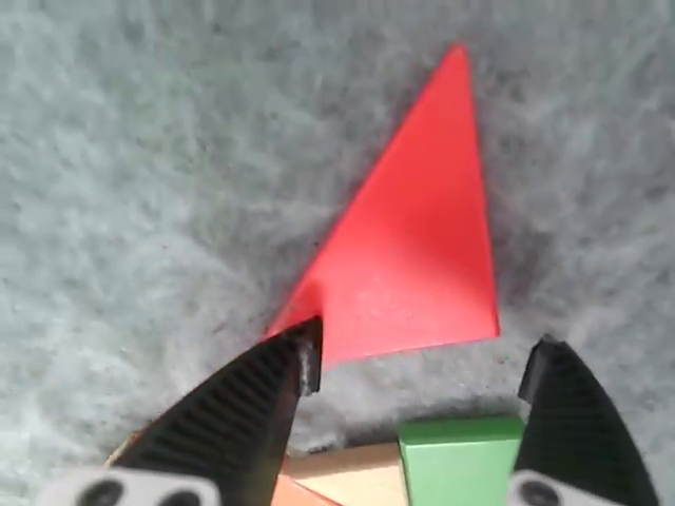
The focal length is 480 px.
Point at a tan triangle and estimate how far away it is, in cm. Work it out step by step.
Position in the image: (364, 474)
Edges: (301, 483), (402, 474)
Size in pixels = √((402 − 301)² + (483 − 474)²) = 101 px
Actual size ≈ 3.0 cm
Distance from the camera = focal length × actual size / size in pixels = 480 × 3.0 / 101 = 14.3 cm
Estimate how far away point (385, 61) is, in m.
0.098
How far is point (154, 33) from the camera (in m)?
0.099
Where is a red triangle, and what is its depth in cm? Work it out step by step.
Position in the image: (399, 278)
Edges: (361, 188), (491, 273)
Size in pixels = √((491 − 361)² + (273 − 188)²) = 155 px
Actual size ≈ 3.5 cm
Distance from the camera = focal length × actual size / size in pixels = 480 × 3.5 / 155 = 10.8 cm
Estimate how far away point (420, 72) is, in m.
0.098
